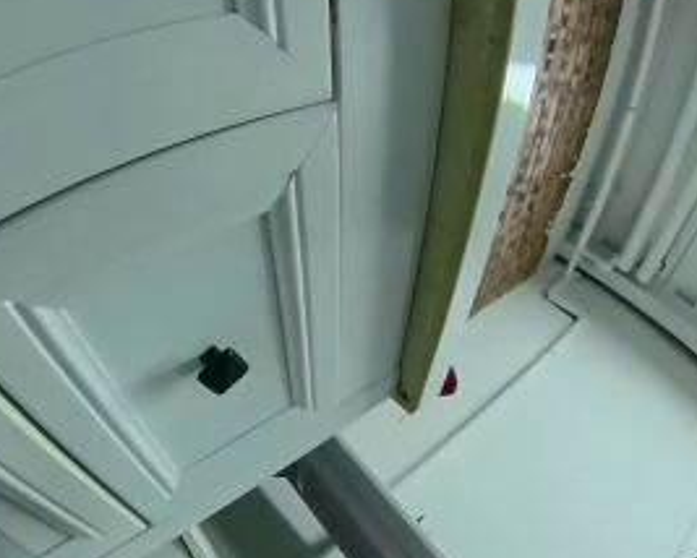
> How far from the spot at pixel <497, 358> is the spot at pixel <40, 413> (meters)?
I get 1.657 m.
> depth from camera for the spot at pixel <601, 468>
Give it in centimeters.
123.8 cm.
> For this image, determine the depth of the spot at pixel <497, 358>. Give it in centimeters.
160.4 cm from the camera.
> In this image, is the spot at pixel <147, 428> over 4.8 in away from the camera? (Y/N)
Y
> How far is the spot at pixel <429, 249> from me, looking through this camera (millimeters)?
About 341 mm from the camera.
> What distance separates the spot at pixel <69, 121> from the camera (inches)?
Roughly 5.4 in.
